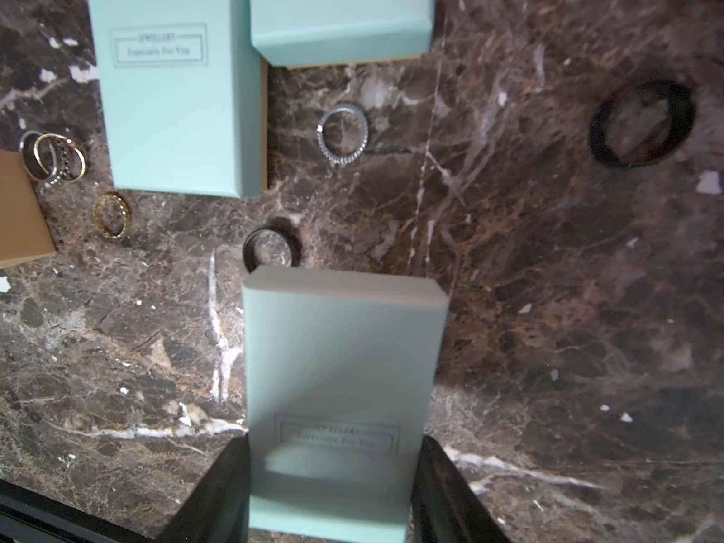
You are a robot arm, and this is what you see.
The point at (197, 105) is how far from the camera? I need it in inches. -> 3.6 in
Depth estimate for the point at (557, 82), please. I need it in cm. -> 10.7 cm
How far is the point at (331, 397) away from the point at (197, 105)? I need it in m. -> 0.091 m
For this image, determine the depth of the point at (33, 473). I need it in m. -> 0.180 m
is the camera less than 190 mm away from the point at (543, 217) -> yes
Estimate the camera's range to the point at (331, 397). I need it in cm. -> 8.0 cm
